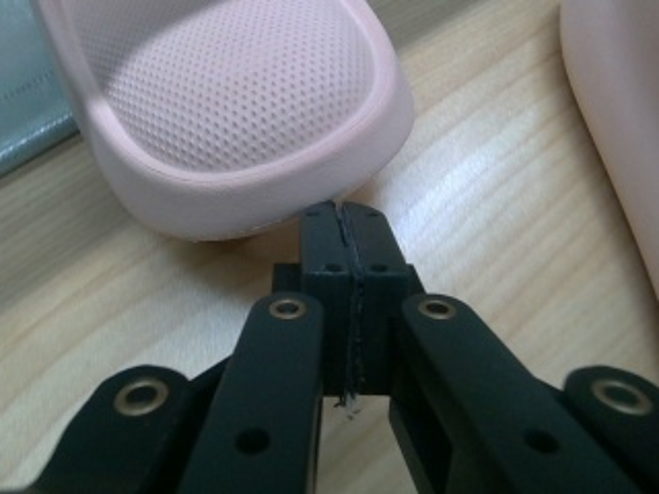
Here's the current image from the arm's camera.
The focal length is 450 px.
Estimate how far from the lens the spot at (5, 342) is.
It's roughly 0.125 m from the lens.
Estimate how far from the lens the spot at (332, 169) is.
It's roughly 0.099 m from the lens.
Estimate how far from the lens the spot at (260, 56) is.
It's roughly 0.112 m from the lens.
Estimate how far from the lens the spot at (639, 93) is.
It's roughly 0.132 m from the lens.
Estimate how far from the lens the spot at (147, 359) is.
It's roughly 0.125 m from the lens.
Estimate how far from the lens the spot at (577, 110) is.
It's roughly 0.162 m from the lens.
